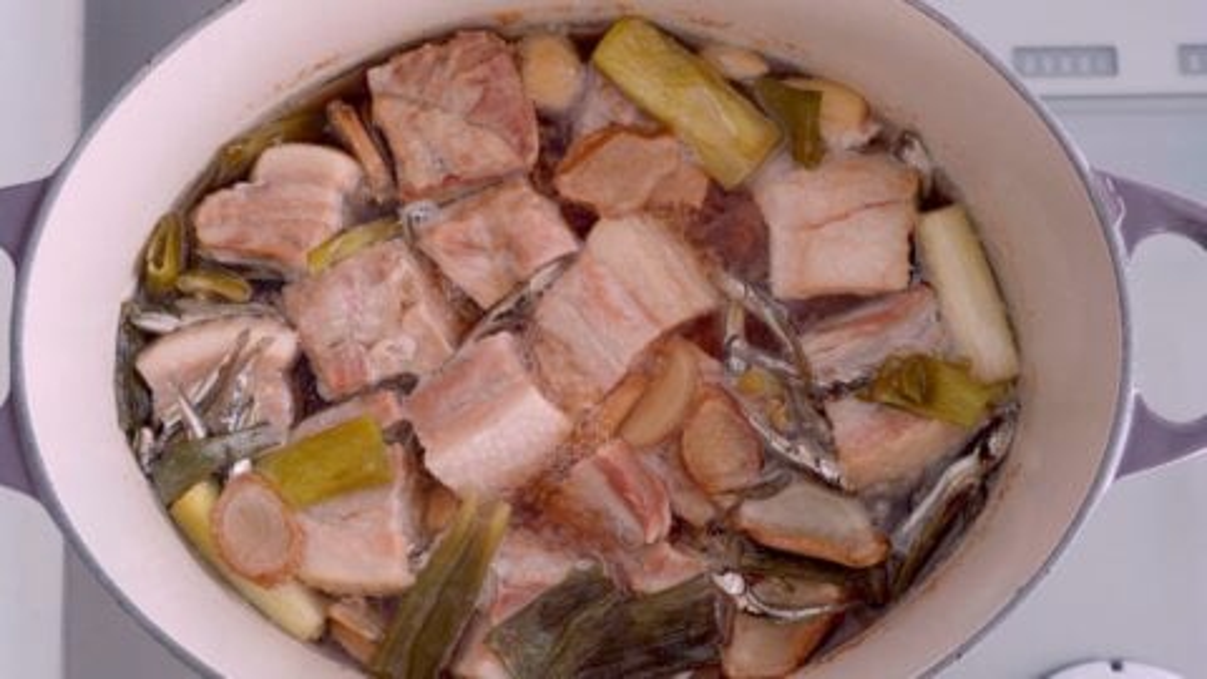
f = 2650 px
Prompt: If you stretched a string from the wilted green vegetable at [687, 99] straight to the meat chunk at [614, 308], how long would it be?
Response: In the real scene, the wilted green vegetable at [687, 99] and the meat chunk at [614, 308] are separated by 55 mm, point to point.

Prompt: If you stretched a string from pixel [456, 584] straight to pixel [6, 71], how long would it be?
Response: In the real scene, pixel [456, 584] and pixel [6, 71] are separated by 163 mm, point to point.

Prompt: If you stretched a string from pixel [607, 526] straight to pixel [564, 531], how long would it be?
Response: In the real scene, pixel [607, 526] and pixel [564, 531] are separated by 12 mm, point to point.

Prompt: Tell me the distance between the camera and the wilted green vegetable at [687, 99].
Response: The wilted green vegetable at [687, 99] sits 639 mm from the camera.

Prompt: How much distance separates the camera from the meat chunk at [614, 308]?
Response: Looking through the camera, the meat chunk at [614, 308] is about 626 mm away.

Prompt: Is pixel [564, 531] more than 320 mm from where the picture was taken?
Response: Yes

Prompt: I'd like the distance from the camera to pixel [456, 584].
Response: The photo places pixel [456, 584] at a depth of 621 mm.

